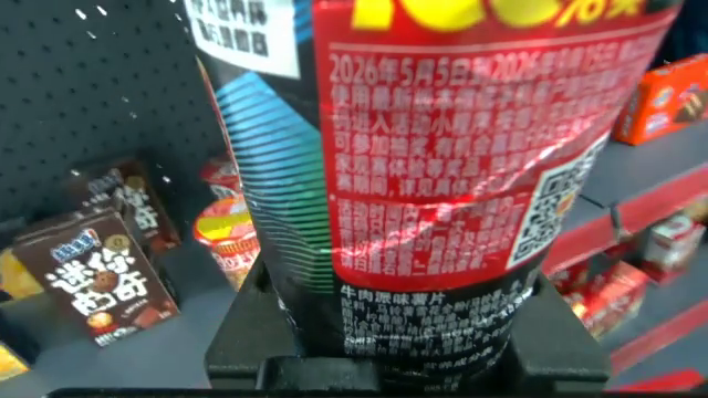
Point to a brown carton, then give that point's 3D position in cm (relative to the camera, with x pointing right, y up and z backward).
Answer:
[100, 281], at (-24.2, -7.5, -33.9)

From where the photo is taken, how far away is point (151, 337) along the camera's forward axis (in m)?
0.378

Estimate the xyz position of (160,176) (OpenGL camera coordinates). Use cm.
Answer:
(-26.5, 3.4, -48.9)

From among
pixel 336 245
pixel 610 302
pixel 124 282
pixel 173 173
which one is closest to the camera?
pixel 336 245

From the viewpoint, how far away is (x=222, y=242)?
1.109 ft

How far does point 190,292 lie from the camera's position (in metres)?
0.424

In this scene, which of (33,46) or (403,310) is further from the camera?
(33,46)

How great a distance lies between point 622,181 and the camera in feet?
1.717

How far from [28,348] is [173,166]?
0.247 metres

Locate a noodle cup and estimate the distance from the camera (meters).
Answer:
[227,226], 0.355 meters

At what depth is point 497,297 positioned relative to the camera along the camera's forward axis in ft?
0.208

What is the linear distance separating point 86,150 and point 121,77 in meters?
0.100

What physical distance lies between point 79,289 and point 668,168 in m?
0.751

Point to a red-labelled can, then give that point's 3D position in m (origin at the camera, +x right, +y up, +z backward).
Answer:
[444, 166], at (0.011, 0.005, -0.047)

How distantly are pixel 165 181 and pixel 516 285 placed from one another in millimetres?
521

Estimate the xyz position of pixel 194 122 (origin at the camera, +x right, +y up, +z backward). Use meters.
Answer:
(-0.215, 0.104, -0.478)

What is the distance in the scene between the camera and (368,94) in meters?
0.043

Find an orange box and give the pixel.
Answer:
(669, 100)

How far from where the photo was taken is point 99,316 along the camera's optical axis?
35.4 cm

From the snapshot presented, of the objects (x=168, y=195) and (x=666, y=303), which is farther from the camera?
(x=666, y=303)

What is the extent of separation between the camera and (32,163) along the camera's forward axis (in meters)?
0.419
